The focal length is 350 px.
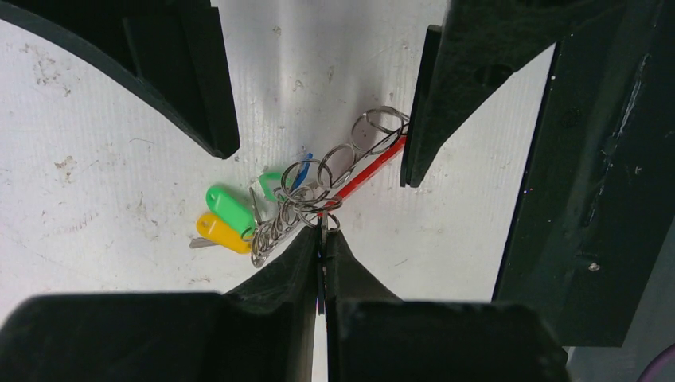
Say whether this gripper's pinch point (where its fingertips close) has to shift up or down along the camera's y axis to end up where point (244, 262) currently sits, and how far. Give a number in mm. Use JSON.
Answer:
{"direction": "down", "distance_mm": 38}

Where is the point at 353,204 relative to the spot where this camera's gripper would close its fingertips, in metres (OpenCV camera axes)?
(0.019, -0.009, 0.122)

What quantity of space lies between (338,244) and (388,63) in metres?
0.166

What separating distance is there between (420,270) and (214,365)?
0.906ft

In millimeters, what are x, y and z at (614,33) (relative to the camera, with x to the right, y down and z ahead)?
(194, -113, 236)

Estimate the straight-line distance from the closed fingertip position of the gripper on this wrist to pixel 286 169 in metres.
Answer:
0.120

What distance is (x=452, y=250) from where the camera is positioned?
0.289m

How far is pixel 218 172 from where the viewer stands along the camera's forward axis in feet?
0.851

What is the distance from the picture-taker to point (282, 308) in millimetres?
64

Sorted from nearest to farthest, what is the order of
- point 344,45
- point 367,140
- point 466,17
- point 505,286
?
point 466,17 < point 344,45 < point 367,140 < point 505,286

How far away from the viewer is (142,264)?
0.926ft

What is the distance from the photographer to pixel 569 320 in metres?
0.314

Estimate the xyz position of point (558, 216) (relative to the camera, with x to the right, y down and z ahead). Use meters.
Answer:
(0.184, 0.018, 0.281)

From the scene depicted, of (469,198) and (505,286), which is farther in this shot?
(505,286)

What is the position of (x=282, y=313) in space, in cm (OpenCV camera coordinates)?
(-0.9, 2.1, 6.0)

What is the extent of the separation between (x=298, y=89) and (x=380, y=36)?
67 mm

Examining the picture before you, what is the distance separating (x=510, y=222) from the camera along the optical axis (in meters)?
0.282

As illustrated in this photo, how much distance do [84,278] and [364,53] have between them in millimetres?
288

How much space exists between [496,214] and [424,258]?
0.068 metres

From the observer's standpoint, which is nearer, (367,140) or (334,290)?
(334,290)

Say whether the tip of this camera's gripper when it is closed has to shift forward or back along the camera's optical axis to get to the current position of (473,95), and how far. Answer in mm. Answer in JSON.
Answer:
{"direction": "back", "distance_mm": 63}

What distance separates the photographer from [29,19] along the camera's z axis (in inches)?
3.37

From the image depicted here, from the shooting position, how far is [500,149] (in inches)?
10.32

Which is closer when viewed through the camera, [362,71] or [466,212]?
[362,71]

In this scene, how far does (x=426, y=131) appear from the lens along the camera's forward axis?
0.106 metres

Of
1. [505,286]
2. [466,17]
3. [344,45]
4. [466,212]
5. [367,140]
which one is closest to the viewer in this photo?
[466,17]

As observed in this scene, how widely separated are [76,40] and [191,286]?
23.8 centimetres
